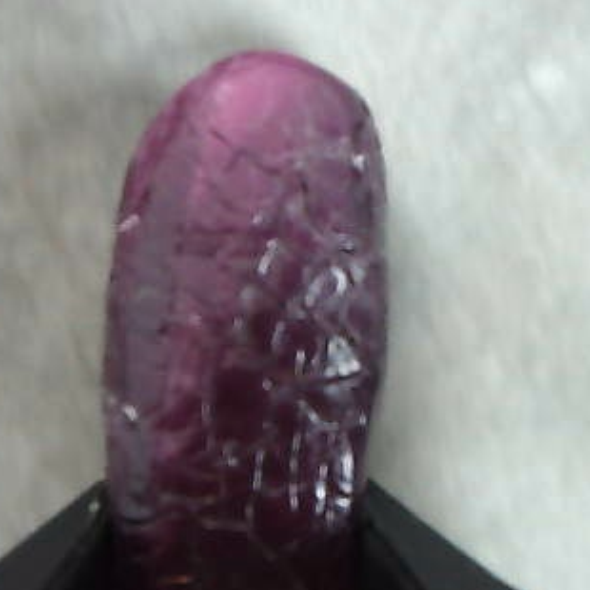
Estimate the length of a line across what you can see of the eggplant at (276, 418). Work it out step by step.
Actual size ≈ 3.4 cm
Endpoints: (105, 418), (370, 418)
Size in the image = 370 − 105 = 265 px
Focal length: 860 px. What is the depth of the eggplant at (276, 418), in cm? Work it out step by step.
Depth = focal length × actual size ÷ size in the image = 860 × 3.4 ÷ 265 = 11.0 cm
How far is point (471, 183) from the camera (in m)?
0.153
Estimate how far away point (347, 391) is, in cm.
10.7
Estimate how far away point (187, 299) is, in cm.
10.4
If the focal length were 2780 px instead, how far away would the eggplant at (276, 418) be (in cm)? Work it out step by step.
Depth = focal length × actual size ÷ size in the image = 2780 × 3.4 ÷ 265 = 35.7 cm
